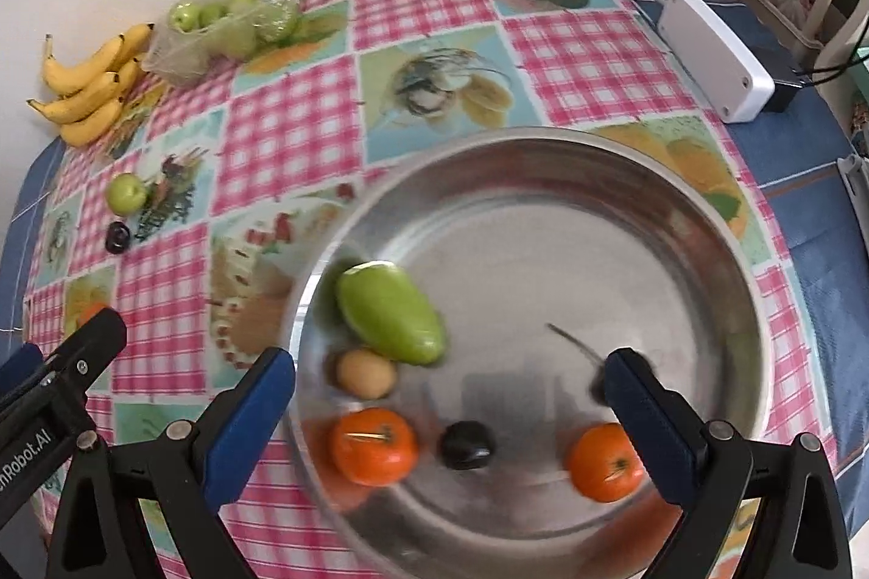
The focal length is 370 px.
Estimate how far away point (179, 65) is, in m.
0.27
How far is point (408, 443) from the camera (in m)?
0.14
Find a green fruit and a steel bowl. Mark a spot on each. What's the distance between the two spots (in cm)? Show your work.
Green fruit: pixel (382, 305), depth: about 16.0 cm
Steel bowl: pixel (520, 231), depth: about 19.7 cm
Difference in the image plane: about 7.6 cm
Depth difference = 19.7 - 16.0 = 3.7 cm
Distance = sqrt(difference in the image plane^2 + depth difference^2) = sqrt(7.6^2 + 3.7^2) = 8.5 cm
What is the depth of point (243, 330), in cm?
19.8
